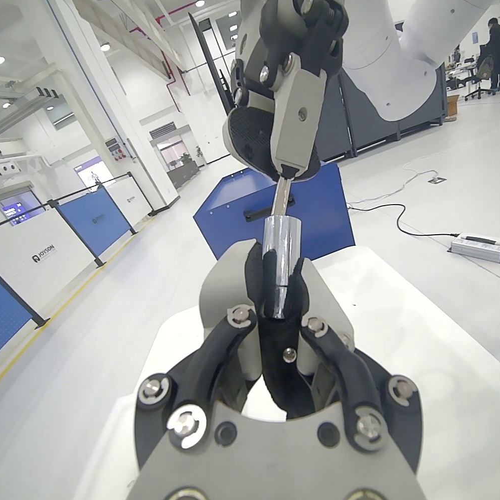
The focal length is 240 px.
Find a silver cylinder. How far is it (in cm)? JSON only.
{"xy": [282, 230], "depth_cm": 12.7}
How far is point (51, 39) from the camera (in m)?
3.495
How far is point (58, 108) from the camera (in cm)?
467.9
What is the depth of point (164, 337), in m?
0.600
